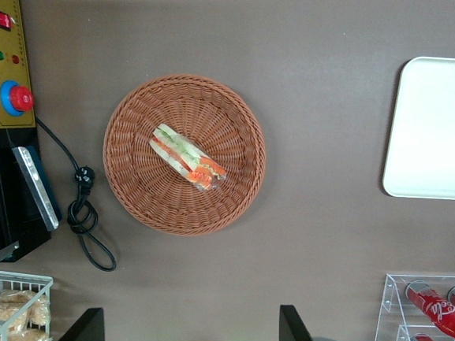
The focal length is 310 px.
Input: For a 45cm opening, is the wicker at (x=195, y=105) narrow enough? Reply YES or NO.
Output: YES.
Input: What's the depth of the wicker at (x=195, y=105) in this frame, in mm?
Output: Around 572mm.
